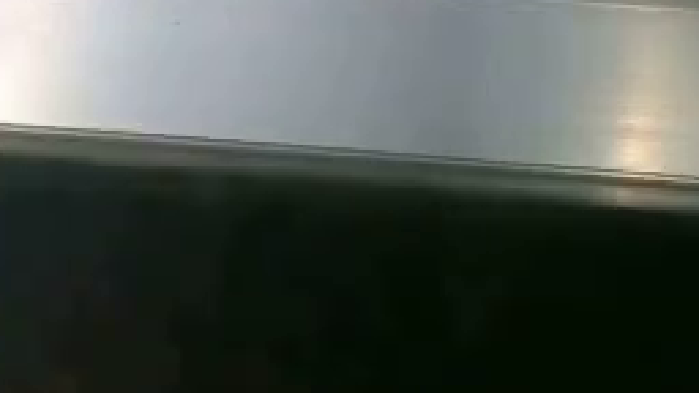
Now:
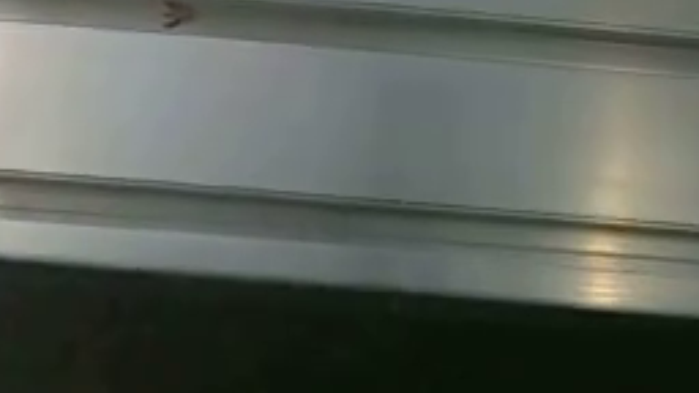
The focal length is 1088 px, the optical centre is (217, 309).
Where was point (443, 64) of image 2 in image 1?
[452, 2]
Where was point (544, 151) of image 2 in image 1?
[563, 97]
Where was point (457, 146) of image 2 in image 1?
[467, 92]
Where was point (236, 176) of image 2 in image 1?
[226, 127]
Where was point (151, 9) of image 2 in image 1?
out of view
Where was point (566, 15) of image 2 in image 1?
out of view
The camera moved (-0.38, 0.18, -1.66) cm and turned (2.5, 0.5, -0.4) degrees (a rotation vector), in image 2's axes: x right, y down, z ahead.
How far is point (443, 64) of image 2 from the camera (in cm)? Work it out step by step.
Match in image 1: (452, 2)
Lens distortion: small
Without the rotation = (452, 2) rotated by (-2.5, -0.5, 0.4) degrees = (441, 55)
Parallax in y = 55 - 64 = -9 px, too small to triangulate
Depth ~ 21.9 cm
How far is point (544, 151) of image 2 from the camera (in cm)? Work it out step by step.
Match in image 1: (563, 97)
Lens distortion: small
Without the rotation = (563, 97) rotated by (-2.5, -0.5, 0.4) degrees = (551, 149)
Parallax in x = 551 - 544 = 7 px, too small to triangulate
Depth ~ 21.8 cm
